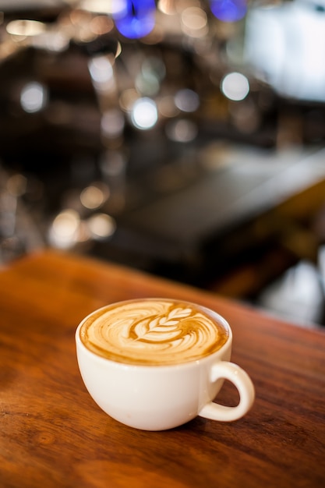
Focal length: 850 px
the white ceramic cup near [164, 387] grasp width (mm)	107
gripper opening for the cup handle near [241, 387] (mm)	30
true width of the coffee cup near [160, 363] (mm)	86
